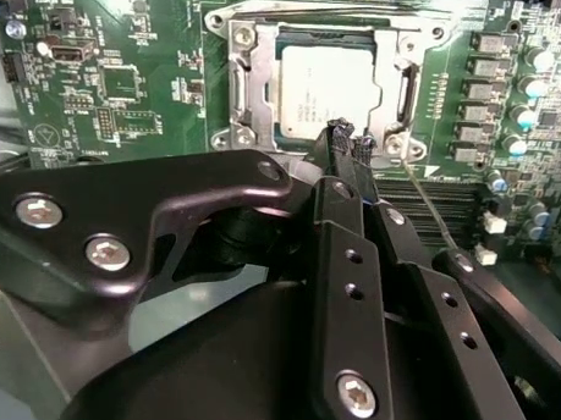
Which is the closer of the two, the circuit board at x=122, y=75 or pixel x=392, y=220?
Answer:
pixel x=392, y=220
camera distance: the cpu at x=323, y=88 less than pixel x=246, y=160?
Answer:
no
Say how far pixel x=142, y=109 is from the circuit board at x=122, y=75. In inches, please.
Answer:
0.7 in
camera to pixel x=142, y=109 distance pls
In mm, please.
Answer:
226 mm
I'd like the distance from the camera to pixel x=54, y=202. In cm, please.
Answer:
7.8 cm
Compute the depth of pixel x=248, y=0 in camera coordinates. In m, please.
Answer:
0.195 m
